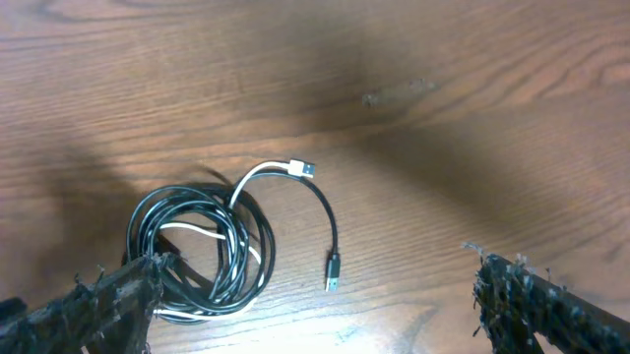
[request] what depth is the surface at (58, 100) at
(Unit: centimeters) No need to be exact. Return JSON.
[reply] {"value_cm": 35}
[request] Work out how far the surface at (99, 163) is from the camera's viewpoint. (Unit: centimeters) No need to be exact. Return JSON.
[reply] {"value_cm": 34}
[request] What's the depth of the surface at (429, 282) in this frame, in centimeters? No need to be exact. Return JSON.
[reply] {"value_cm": 31}
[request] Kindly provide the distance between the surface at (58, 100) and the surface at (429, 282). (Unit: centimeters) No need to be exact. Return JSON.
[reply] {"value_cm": 44}
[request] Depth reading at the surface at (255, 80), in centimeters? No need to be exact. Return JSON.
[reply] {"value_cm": 35}
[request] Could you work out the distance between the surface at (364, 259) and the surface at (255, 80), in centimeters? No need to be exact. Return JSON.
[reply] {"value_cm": 22}
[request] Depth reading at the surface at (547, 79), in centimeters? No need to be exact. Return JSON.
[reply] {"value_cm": 35}
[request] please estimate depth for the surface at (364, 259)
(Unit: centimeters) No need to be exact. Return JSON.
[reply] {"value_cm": 32}
